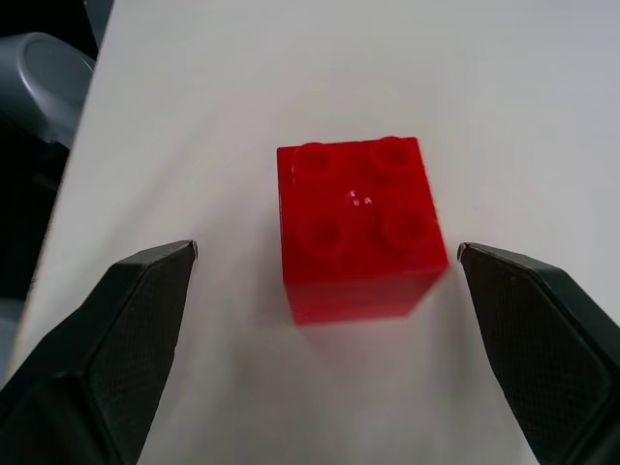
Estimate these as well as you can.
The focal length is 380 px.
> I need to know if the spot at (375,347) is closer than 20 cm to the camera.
yes
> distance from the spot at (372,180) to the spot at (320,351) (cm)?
about 5 cm
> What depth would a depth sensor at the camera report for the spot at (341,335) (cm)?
about 10 cm
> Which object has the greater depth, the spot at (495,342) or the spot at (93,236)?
the spot at (93,236)
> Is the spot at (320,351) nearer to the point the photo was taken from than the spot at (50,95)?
yes
